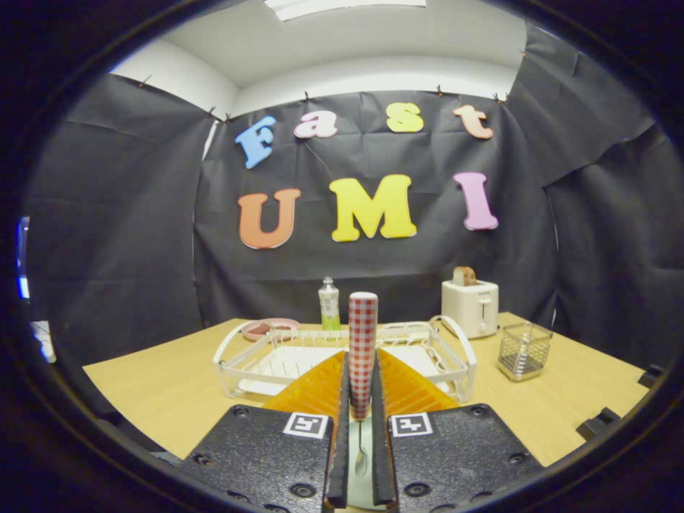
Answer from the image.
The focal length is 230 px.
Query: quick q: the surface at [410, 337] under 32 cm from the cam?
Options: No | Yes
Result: No
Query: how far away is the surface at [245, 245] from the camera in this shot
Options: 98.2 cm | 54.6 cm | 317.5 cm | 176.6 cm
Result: 98.2 cm
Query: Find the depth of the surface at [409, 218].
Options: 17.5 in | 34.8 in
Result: 34.8 in
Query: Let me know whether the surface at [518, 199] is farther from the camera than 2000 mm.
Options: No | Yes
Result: No
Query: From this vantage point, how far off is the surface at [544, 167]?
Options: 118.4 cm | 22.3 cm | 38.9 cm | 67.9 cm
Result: 67.9 cm
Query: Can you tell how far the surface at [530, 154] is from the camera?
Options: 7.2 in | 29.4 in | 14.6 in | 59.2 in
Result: 29.4 in
